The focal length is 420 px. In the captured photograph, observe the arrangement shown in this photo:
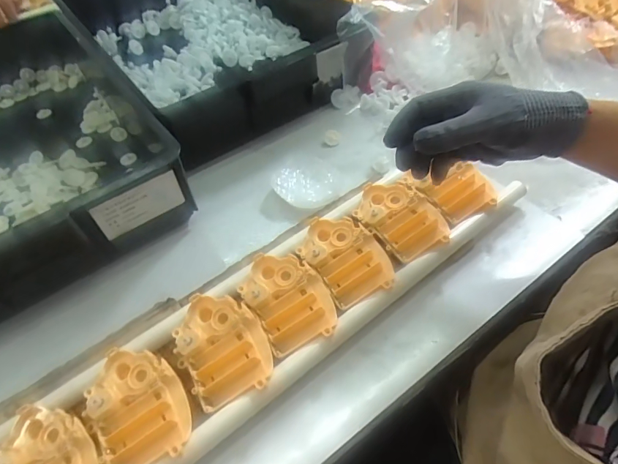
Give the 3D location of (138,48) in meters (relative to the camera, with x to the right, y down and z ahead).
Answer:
(-0.322, -0.346, 0.803)

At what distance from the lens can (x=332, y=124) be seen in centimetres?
60.4

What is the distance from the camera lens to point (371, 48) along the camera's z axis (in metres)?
0.607

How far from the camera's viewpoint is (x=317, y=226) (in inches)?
17.53

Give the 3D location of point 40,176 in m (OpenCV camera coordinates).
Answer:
(-0.362, -0.076, 0.574)

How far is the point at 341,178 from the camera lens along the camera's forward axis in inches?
20.96

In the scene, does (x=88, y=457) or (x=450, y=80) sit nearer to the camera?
(x=88, y=457)

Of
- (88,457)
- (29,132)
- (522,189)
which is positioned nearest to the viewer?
(88,457)

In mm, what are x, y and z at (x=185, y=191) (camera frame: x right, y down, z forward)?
(-137, -45, 471)

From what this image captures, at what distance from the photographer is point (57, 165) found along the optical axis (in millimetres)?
584

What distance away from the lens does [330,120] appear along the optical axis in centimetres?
61.1

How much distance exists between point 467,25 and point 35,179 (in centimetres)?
67.9

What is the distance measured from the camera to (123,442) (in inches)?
12.87

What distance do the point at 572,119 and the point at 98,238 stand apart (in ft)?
1.438

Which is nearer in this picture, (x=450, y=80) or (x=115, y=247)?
(x=115, y=247)

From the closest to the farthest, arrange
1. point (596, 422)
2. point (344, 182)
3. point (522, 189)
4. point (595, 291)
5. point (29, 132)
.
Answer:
point (596, 422) → point (595, 291) → point (522, 189) → point (344, 182) → point (29, 132)

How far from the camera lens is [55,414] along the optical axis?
1.094ft

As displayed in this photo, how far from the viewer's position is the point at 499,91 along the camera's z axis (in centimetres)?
33.7

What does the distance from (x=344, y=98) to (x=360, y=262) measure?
1.035 feet

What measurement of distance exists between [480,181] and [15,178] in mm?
594

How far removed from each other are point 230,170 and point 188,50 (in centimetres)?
29.8

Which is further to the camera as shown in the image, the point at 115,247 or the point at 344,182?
the point at 344,182

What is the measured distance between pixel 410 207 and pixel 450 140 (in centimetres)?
12.4
